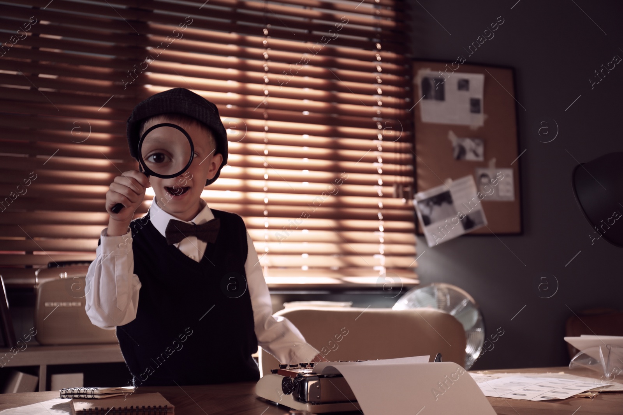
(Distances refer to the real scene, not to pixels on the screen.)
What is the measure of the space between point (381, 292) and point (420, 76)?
111cm

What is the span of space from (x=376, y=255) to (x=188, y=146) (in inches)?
65.5

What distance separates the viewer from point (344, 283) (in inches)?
94.2

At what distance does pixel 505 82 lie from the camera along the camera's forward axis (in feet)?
9.05

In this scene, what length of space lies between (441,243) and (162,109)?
71.5 inches

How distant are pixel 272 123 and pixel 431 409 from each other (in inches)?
77.2

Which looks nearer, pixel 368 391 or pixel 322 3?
pixel 368 391

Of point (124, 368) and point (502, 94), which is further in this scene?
point (502, 94)

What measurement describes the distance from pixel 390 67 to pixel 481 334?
1.38m

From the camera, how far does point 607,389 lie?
0.88m

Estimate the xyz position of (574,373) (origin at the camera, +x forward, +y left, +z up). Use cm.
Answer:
(108, -55, -35)

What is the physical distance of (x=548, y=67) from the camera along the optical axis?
287cm

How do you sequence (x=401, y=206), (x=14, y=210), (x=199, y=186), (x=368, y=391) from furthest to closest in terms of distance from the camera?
(x=401, y=206)
(x=14, y=210)
(x=199, y=186)
(x=368, y=391)

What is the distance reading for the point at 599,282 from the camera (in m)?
2.81

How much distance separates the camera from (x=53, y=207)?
2059mm

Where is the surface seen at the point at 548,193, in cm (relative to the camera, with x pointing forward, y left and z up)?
(279, -129, 8)

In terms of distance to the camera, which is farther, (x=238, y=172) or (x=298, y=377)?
(x=238, y=172)

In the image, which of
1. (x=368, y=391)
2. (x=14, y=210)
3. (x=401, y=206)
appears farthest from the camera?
(x=401, y=206)

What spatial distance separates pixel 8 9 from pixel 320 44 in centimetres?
135

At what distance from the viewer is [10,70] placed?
6.69 ft

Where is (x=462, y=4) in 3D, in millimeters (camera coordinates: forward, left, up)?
(2764, -813, 1092)

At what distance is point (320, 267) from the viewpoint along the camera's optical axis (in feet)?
7.87

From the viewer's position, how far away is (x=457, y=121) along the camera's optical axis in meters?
2.65
